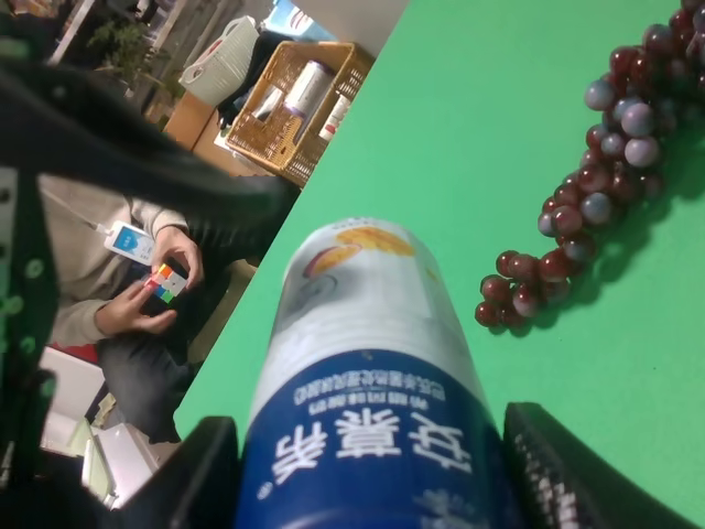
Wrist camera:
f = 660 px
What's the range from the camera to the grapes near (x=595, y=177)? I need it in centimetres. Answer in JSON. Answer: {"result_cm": 39.2}
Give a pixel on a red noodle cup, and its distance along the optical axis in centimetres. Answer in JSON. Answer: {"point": null, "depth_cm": null}
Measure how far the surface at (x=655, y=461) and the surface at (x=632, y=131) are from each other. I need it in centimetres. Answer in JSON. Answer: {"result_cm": 17.8}
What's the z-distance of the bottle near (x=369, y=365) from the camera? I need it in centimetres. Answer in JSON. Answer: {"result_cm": 10.3}
